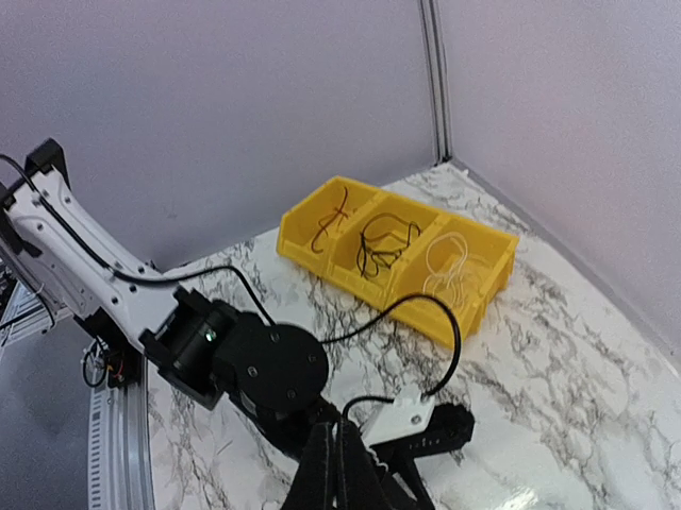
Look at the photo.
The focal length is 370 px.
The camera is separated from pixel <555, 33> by 0.384 m.
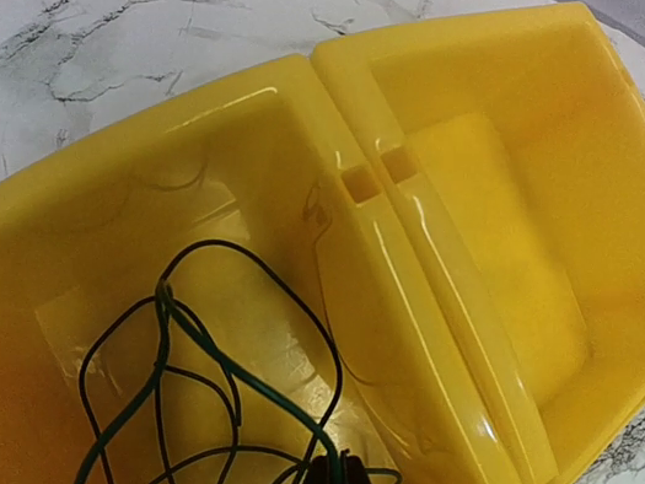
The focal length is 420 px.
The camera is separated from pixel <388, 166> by 0.087 m.
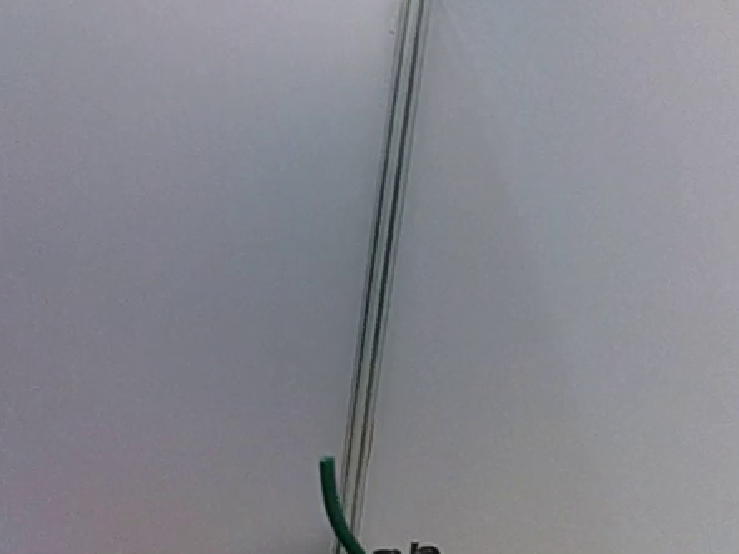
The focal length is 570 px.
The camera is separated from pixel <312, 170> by 0.785 m.
